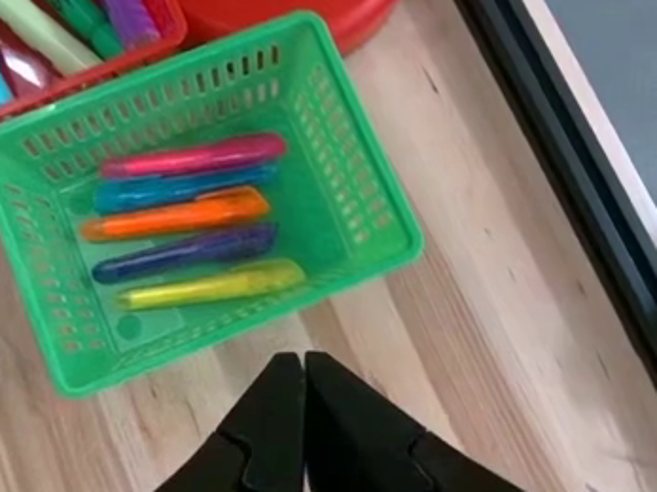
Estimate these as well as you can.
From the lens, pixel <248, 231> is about 28.2 centimeters away.
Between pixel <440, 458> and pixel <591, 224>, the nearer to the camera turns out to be pixel <440, 458>.
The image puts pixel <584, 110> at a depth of 31.1 centimeters.
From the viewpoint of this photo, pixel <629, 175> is 31.2 centimeters away.
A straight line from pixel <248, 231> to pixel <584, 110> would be 17.0 centimeters long.
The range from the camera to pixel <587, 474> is 29.7 centimeters.
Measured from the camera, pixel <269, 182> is 29.7 centimeters away.
